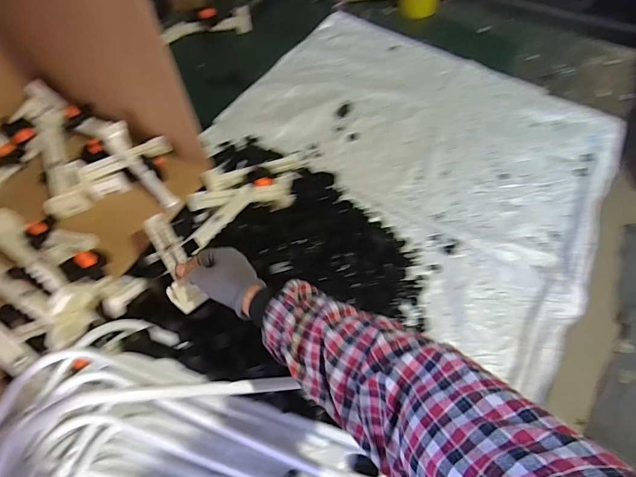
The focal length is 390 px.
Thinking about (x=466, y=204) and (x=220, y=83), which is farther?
(x=220, y=83)

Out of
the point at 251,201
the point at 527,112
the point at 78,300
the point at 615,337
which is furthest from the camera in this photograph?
the point at 615,337

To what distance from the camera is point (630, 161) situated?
202.1cm

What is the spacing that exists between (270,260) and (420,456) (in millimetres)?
463

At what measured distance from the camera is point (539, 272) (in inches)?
29.02

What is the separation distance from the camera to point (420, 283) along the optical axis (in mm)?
725

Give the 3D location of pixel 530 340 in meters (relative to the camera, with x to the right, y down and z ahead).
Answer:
(0.366, 0.175, 0.666)

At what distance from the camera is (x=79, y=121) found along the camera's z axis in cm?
86.7

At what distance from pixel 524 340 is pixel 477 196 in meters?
0.306

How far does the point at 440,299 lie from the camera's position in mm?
709

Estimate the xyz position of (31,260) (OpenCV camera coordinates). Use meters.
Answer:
(-0.493, 0.038, 0.664)

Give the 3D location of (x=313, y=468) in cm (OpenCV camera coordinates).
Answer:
(-0.6, 32.2, 54.1)

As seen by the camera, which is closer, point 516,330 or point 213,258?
point 213,258

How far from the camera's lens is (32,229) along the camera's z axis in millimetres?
711

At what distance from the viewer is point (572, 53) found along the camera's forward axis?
3.410 feet

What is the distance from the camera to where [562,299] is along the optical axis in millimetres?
685

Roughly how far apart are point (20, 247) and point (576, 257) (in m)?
1.022

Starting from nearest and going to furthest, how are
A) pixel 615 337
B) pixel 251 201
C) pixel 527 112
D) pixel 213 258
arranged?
pixel 213 258
pixel 251 201
pixel 527 112
pixel 615 337

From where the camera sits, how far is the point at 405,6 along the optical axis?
118.6 centimetres

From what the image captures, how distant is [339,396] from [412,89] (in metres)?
0.827

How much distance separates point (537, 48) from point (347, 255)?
2.871 feet

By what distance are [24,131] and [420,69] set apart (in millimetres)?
953

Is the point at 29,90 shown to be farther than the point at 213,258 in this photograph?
Yes
